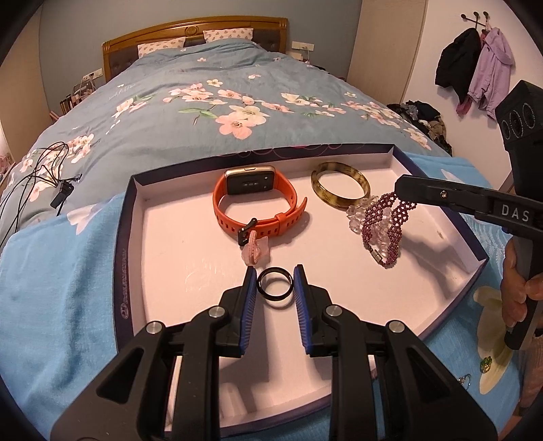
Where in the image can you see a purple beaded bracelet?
[387,221]

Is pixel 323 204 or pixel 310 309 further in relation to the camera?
pixel 323 204

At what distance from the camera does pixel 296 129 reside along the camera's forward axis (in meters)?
0.410

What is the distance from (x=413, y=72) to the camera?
118.2 centimetres

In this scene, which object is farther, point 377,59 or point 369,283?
point 377,59

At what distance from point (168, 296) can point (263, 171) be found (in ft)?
0.393

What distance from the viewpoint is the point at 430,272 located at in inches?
5.74

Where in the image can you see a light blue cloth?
(58, 271)

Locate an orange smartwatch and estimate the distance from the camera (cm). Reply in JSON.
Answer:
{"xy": [258, 200], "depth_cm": 17.9}

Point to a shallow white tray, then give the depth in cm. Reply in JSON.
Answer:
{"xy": [176, 244], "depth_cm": 14.4}

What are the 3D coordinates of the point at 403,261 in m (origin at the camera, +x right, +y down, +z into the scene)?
(0.111, 0.037, 0.153)

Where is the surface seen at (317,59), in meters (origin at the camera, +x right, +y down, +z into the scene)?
(0.483, -1.772, 1.794)

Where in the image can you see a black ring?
(275,287)

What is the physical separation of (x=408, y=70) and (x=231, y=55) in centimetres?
152.1

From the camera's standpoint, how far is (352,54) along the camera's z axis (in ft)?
5.811

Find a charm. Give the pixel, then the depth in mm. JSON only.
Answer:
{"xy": [256, 249], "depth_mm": 139}

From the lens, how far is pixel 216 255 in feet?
0.466

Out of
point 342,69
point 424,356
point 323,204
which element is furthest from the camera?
point 342,69

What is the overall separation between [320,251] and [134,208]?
0.497ft

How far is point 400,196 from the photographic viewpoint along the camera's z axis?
5.26 inches

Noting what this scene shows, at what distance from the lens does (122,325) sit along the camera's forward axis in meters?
0.079

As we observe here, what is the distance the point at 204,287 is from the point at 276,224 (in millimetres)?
65

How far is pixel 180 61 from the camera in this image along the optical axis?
40.98 inches
